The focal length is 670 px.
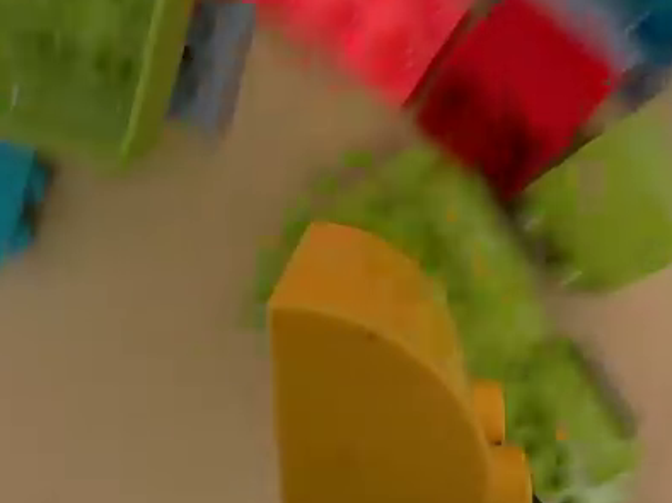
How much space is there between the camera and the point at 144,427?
188 mm

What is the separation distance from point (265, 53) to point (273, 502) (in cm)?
12.0

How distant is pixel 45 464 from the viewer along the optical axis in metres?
0.194

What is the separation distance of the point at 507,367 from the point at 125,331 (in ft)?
0.345

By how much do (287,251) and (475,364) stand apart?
0.165 feet

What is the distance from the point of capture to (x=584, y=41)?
142 mm

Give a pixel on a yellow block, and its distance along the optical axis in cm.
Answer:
(367, 439), 6.0 cm

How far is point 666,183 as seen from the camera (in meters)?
0.134

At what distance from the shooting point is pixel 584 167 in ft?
0.463

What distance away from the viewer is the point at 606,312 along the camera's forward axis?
0.162 m

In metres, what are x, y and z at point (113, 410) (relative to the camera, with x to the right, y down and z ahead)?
(-0.061, 0.044, 0.190)

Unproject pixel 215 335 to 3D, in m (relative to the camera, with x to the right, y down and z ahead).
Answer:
(-0.032, 0.023, 0.184)

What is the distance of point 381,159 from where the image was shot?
165 mm

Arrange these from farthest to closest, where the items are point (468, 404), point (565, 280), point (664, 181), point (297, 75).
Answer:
1. point (297, 75)
2. point (565, 280)
3. point (664, 181)
4. point (468, 404)

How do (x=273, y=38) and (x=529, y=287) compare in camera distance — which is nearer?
(x=529, y=287)

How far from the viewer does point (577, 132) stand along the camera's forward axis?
0.467 feet

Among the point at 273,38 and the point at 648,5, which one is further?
the point at 273,38
